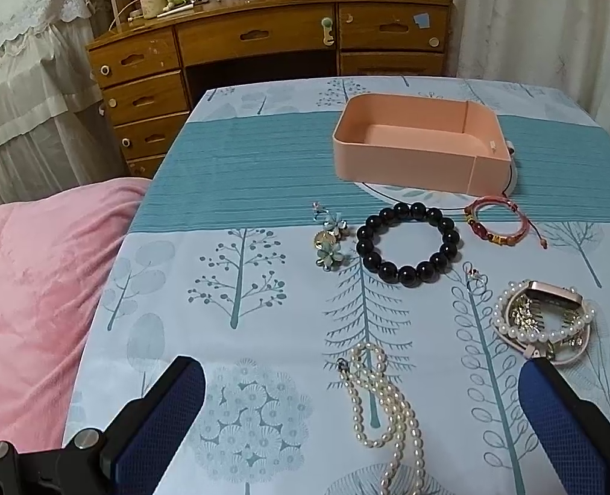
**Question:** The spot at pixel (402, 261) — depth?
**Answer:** 30.0 centimeters

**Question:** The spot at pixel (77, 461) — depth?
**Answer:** 6.1 centimeters

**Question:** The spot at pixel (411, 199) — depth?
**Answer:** 35.0 centimeters

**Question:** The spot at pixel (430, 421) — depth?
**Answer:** 20.8 centimeters

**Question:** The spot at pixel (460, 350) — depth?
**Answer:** 23.8 centimeters

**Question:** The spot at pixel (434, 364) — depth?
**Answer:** 23.5 centimeters

